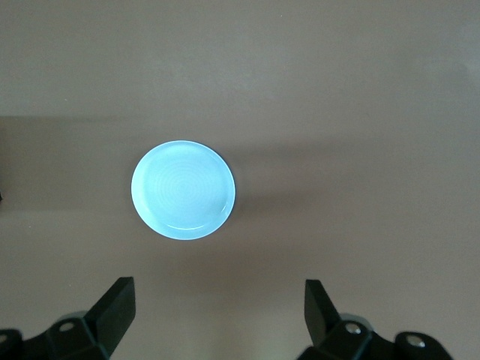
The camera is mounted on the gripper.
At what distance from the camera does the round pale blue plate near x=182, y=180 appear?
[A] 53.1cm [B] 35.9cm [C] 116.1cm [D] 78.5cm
A
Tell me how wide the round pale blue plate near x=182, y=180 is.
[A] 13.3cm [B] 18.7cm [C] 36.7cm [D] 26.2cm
B
